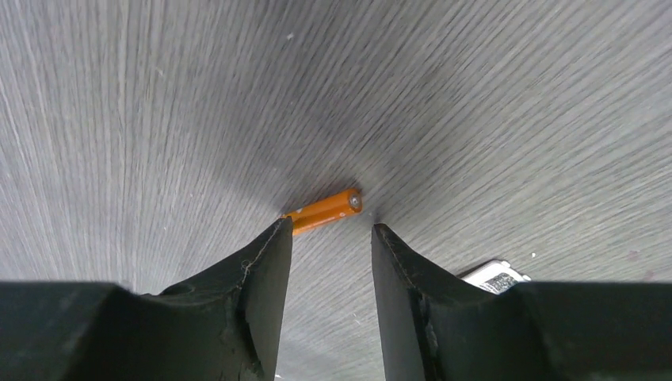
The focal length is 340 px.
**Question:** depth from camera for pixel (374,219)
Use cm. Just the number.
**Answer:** 15.1

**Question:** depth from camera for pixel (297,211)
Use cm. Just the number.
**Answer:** 15.6

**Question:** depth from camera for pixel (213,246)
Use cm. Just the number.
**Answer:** 20.1

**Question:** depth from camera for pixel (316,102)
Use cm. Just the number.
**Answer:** 11.7

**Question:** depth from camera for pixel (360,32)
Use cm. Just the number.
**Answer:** 9.7

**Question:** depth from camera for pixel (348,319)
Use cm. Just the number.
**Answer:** 22.6

